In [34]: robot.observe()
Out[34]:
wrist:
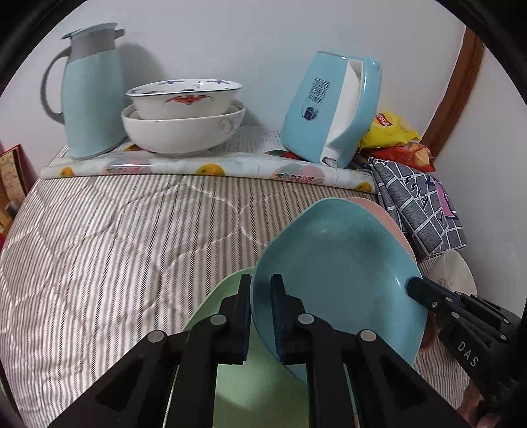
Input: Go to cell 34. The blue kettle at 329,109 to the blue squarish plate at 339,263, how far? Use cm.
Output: 23.1 cm
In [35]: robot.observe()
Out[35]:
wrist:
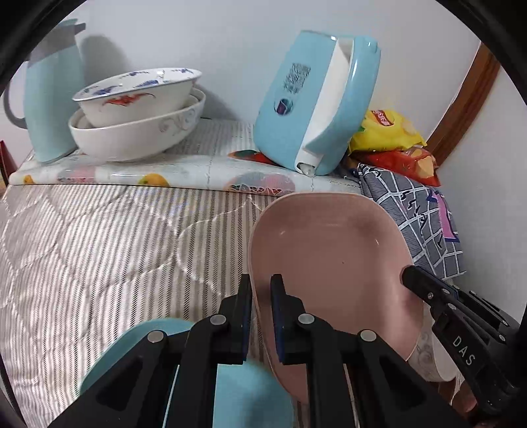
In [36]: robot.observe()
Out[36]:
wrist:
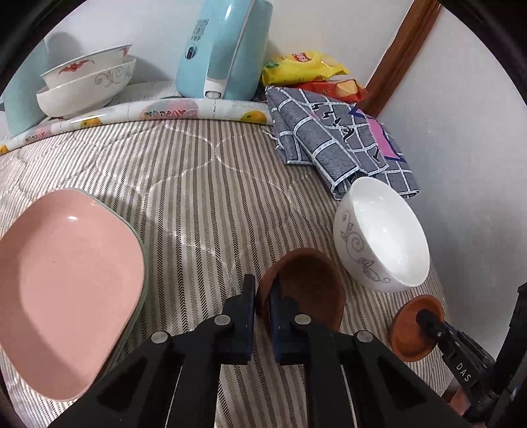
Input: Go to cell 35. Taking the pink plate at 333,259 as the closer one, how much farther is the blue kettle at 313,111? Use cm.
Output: 4.5 cm
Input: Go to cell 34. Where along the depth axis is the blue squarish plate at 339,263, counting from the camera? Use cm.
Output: 16.2 cm
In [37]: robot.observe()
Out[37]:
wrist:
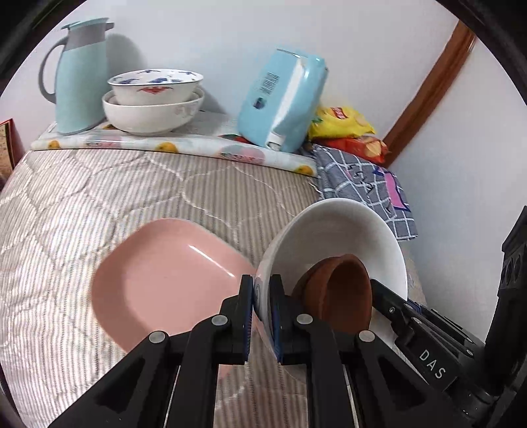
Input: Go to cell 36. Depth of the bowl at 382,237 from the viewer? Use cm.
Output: 20.5 cm
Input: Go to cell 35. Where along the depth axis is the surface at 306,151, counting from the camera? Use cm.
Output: 23.4 cm
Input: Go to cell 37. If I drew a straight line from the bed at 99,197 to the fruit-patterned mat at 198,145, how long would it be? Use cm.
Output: 17.3 cm
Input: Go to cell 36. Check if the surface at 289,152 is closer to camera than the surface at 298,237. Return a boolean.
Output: false
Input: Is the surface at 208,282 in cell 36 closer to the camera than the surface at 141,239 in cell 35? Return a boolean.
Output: true
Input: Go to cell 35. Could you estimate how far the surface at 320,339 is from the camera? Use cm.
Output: 6.5 cm
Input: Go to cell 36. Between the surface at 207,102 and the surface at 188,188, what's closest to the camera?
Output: the surface at 188,188
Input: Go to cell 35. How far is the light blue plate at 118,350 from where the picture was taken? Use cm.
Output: 10.1 cm
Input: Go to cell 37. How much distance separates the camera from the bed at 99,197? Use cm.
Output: 21.0 cm
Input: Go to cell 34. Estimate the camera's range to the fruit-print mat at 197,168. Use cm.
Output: 24.9 cm
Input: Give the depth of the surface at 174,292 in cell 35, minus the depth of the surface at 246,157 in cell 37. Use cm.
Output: -16.4 cm
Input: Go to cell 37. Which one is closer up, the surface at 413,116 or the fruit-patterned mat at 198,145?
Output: the fruit-patterned mat at 198,145
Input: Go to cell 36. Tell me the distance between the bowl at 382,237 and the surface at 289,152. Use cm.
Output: 15.2 cm
